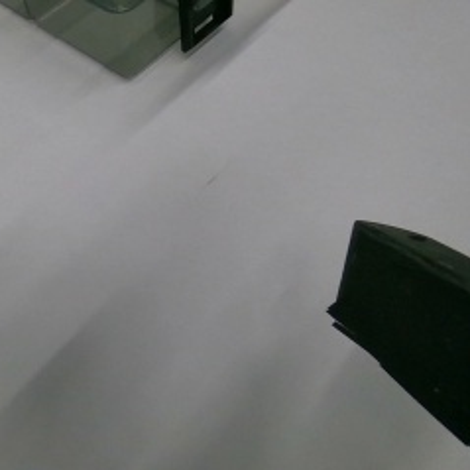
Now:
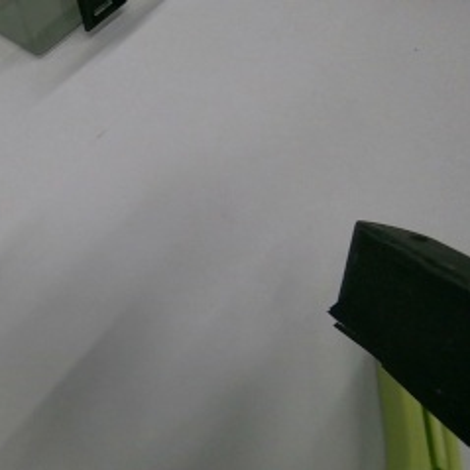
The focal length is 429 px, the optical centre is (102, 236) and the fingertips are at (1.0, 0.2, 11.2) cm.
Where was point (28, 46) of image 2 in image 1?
[112, 65]
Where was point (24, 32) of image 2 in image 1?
[107, 49]
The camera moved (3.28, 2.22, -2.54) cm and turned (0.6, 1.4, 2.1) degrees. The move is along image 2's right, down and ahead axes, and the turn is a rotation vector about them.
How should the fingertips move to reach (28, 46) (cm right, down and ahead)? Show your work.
Match in image 1: (112, 65)
Lens distortion: small
With the camera's turn undone = (112, 65) rotated by (-0.6, -1.4, -2.1) degrees = (95, 70)
Parallax in x = 95 - 28 = 67 px
Pixels from centre = 95 - 102 = -7 px
Depth = (focal length * move right - pixels from centre * move ahead) / parallax = (429 * 3.28 - (-7) * (-2.54)) / 67 = (1407.12 - 17.78) / 67 = 1389.34 / 67 = 20.7 cm
Right of the camera = (x - centre x) * depth / focal length = (28 - 102) * 20.7 / 429 = -3.6 cm
Down from the camera = (y - centre y) * depth / focal length = (46 - 236) * 20.7 / 429 = -9.2 cm
From the fingertips = (right, down, depth) - fingertips = (-3.6, -9.2, 20.7) - (1.0, 0.2, 11.2) = (-4.6, -9.4, 9.5) cm
If I closed now, would that point be between the fingertips? no
